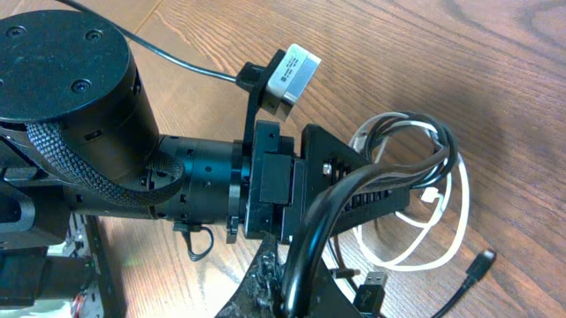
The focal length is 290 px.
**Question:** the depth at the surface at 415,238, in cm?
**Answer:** 27 centimetres

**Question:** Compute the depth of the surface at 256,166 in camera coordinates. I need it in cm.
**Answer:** 15 centimetres

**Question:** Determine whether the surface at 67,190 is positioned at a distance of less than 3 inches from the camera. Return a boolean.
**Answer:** false

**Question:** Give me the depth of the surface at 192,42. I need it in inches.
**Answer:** 25 inches

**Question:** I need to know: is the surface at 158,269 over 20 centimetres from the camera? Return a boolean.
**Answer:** true

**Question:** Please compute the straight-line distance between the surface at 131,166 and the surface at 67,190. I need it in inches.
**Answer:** 2 inches

